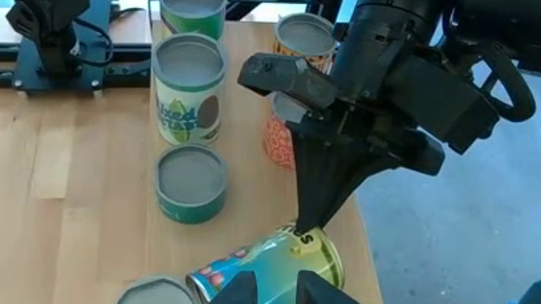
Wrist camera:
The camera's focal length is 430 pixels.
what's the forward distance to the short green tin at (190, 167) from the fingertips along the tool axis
27.5 cm.
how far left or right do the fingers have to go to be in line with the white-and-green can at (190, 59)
Left 4.8 cm.
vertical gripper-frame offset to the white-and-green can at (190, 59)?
Up 5.5 cm.
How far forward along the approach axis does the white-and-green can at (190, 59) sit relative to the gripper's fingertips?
29.7 cm.
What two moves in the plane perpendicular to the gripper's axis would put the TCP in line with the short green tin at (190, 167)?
Left 4.9 cm / down 3.6 cm.
